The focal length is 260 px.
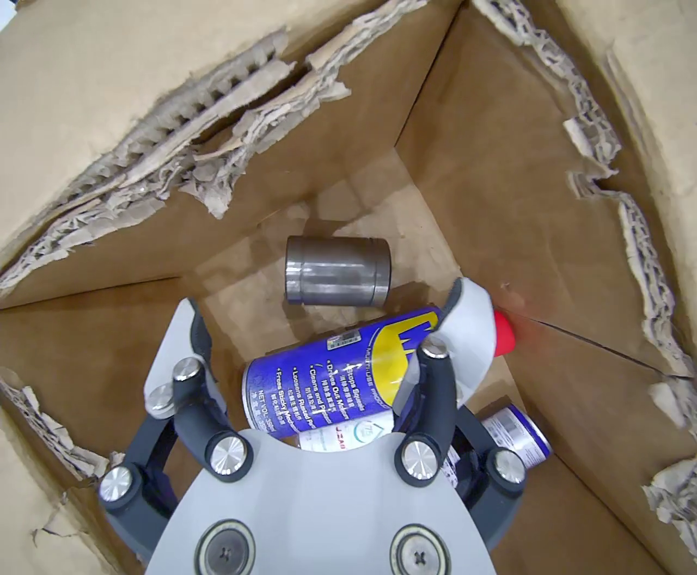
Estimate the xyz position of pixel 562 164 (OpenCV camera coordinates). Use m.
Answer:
(0.074, -0.037, 0.075)

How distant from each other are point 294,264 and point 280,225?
0.059 metres

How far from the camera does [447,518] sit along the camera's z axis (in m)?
0.051

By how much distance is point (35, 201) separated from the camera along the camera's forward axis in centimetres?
7.6

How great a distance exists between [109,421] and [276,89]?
0.577ft

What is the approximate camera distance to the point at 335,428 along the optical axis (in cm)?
20.4

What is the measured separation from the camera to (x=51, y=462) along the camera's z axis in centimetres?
9.9

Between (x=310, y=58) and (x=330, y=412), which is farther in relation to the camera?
(x=330, y=412)

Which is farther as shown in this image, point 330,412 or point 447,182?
point 330,412

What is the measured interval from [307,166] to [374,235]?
0.084m

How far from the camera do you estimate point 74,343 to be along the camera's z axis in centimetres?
13.5

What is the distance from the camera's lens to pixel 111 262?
0.447 ft

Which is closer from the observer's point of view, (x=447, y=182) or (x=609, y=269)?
(x=609, y=269)

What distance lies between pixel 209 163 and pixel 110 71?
0.034 meters

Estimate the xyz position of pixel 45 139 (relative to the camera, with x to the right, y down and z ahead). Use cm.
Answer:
(-8.7, -4.4, 7.5)

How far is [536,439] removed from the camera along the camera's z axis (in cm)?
18.5

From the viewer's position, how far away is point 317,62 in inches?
2.71
